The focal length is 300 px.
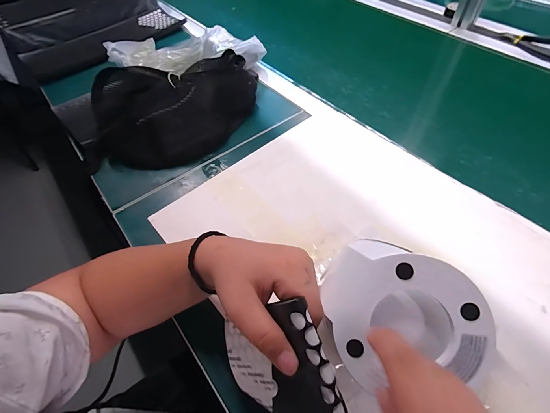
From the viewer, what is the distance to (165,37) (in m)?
0.730

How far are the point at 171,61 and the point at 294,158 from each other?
343 millimetres

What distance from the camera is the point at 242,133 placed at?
0.489 meters

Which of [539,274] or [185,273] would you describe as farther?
[539,274]

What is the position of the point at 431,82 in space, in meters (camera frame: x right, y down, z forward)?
(0.434, -0.344, 0.824)

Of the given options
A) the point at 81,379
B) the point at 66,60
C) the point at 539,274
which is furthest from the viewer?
the point at 66,60

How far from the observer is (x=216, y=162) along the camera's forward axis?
455mm

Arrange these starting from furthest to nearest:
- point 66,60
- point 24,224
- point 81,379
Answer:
point 24,224 → point 66,60 → point 81,379

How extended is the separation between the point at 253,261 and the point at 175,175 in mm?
277

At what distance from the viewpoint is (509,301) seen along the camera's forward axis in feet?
1.025

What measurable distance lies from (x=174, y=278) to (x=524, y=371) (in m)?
0.331

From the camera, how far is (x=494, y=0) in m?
0.944

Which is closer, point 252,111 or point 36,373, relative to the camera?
point 36,373

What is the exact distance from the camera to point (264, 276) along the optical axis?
0.199 m

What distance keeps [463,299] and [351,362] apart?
0.257 ft

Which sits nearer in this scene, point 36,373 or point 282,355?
point 282,355

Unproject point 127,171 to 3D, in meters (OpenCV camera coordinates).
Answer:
(-0.224, -0.053, 0.451)

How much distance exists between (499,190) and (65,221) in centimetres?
216.0

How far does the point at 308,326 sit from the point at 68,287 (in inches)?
9.80

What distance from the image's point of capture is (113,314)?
0.290 m

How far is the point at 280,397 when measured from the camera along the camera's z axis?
0.639 ft

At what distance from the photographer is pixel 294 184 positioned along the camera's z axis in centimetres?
41.4

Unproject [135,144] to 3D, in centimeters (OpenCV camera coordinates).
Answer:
(-21.9, -9.7, 46.4)
